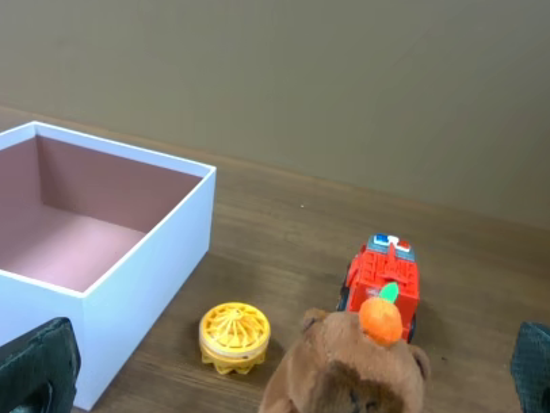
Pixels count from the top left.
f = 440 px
A vertical line starts at the photo's centre and slides sideways. To cross the red toy truck seen at (385,278) before reaching a side edge, which way should it slide, left or right?
(a) left (b) right
b
Trading the positions of the red toy truck seen at (385,278) and the yellow disc seen at (233,335), which of them, the yellow disc seen at (233,335) or the red toy truck seen at (385,278), moves to the right?
(a) the red toy truck (b) the yellow disc
b
